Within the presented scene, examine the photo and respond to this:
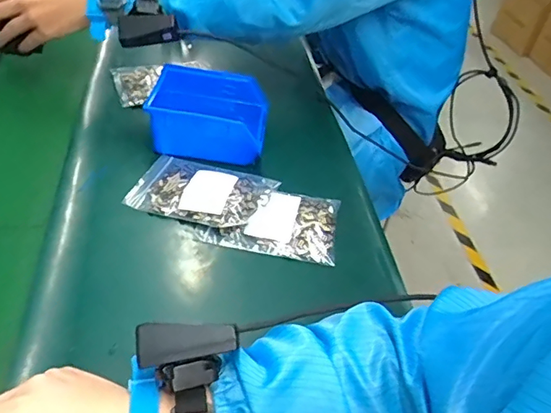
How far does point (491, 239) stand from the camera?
194.4 cm

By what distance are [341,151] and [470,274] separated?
108.4cm

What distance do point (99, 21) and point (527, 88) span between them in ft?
7.17

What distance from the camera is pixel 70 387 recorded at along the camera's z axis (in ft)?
1.07

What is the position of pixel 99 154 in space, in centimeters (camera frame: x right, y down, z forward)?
(-20.6, -6.1, 55.5)

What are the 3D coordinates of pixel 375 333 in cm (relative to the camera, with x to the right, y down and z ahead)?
(7.5, 9.6, 35.8)

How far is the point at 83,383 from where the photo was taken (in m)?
0.34

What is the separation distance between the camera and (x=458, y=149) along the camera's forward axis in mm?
991

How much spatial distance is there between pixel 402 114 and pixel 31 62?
0.63m

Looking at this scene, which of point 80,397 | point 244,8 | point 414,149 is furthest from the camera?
point 414,149

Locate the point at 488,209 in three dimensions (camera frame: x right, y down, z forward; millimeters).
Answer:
(828, 13, 1844)

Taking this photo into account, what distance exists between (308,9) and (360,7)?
111 mm

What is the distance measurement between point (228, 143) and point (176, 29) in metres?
0.16

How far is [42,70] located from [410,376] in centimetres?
66.1

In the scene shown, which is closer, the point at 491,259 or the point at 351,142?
the point at 351,142

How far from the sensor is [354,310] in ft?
1.23

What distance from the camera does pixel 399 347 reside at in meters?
0.34

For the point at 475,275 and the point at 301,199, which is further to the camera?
the point at 475,275

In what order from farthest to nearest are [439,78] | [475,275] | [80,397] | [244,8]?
[475,275], [439,78], [244,8], [80,397]

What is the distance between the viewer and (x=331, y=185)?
1.848 ft

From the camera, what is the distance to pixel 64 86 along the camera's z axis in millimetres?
725

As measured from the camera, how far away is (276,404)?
315mm

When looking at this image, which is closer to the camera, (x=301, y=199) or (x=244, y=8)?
(x=301, y=199)
